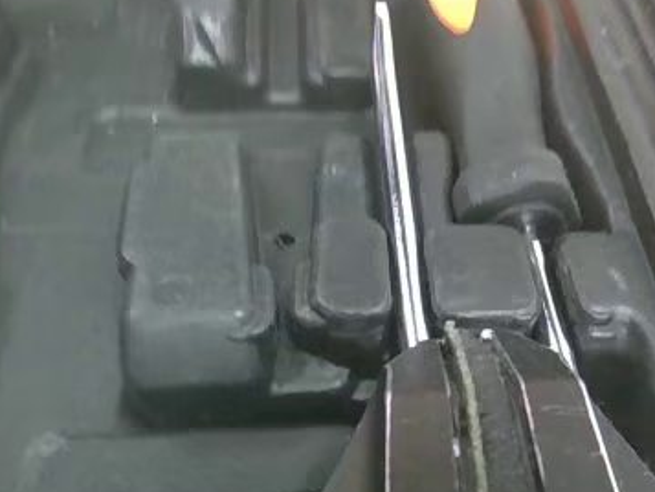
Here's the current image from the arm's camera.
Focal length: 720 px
distance from the thin metal screwdriver shaft at pixel <397, 210> to the black-and-orange screwdriver at pixel <479, 44>: 4.4 centimeters
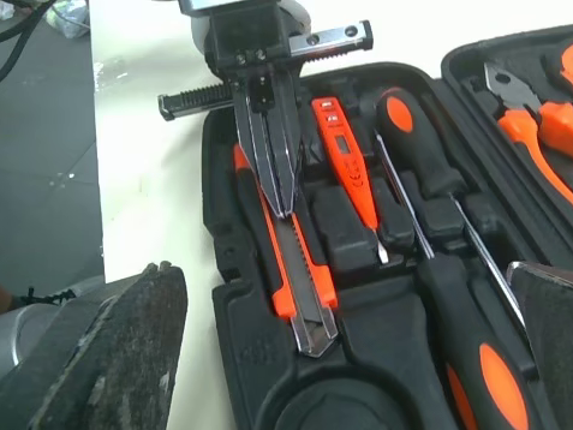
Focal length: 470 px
distance from the tool case at pixel <244, 352> to the screwdrivers at pixel <459, 316>: 8.8 centimeters
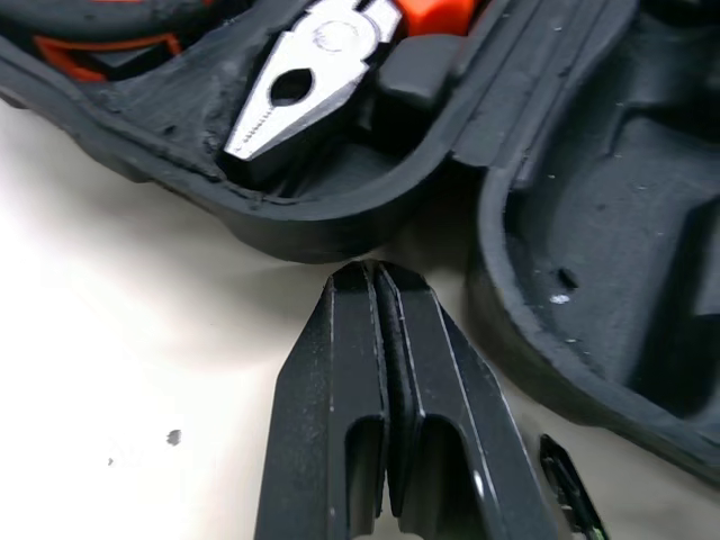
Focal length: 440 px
distance from the surface at <178, 273> to the tool case at pixel <327, 231>: 4.9 centimeters
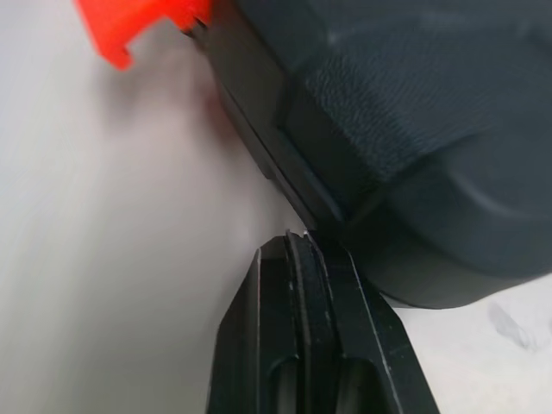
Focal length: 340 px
distance from the surface at <183, 122> to the orange latch at pixel <137, 26>: 3.2 centimeters
